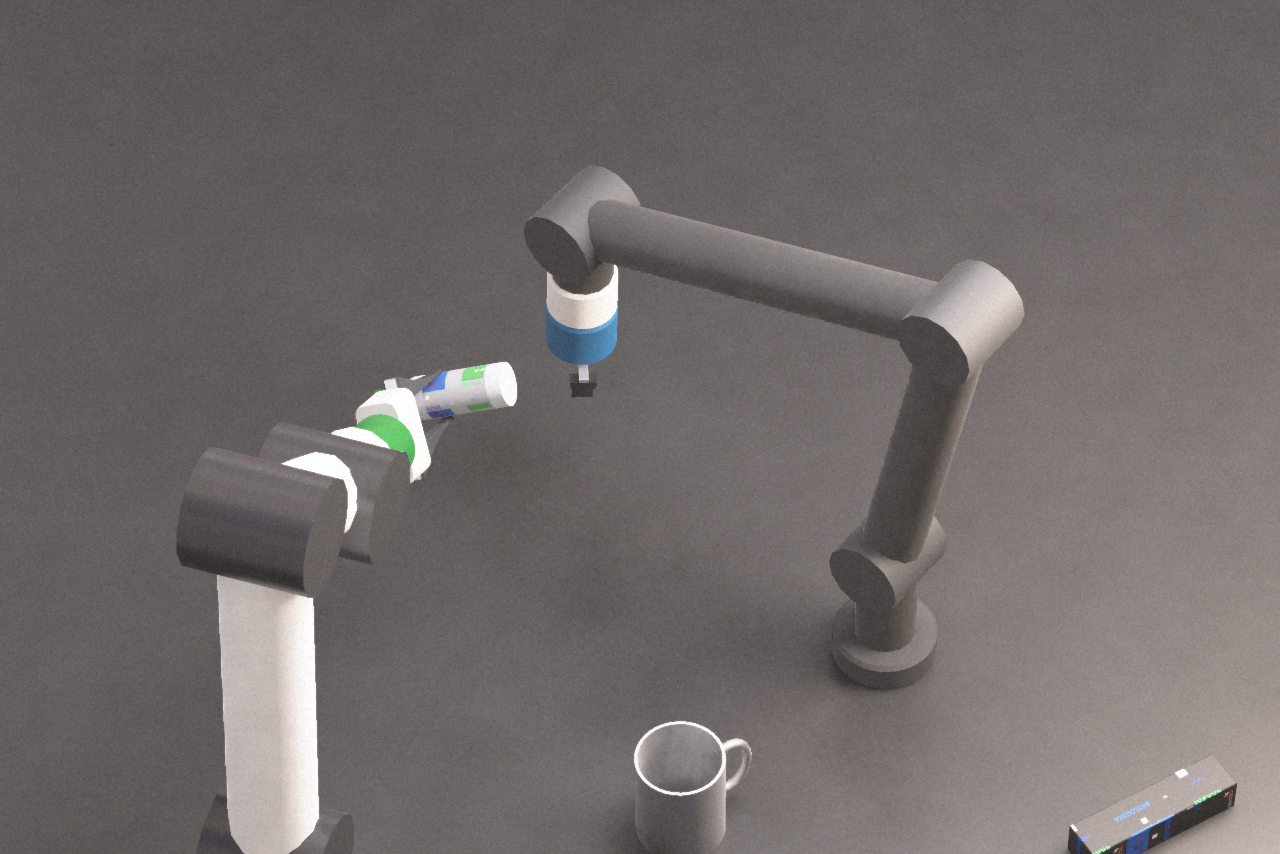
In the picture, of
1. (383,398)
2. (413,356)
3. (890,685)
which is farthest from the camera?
(413,356)

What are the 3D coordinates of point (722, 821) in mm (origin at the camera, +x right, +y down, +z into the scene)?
(81, 385, 4484)

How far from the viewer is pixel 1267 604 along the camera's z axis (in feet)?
15.379

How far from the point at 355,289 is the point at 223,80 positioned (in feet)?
1.181

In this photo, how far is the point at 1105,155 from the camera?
510.3 cm

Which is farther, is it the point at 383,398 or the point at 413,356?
the point at 413,356

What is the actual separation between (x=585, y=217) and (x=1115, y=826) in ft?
2.576

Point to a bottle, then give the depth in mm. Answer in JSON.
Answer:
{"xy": [467, 391], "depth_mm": 4453}

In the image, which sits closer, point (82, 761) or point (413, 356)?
point (82, 761)

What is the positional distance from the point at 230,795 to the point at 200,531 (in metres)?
0.349

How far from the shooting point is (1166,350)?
16.121 ft

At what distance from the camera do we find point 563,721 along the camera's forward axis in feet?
15.100

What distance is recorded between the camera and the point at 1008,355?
491.2cm

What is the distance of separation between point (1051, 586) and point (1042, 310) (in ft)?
1.248

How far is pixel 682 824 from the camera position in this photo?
4441 millimetres

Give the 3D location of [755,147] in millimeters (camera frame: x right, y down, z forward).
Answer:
(129, -311, 5118)

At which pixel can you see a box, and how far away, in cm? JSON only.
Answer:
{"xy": [1156, 811], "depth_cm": 447.4}

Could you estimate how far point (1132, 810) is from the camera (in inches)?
176.17

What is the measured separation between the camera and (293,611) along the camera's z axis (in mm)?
4030
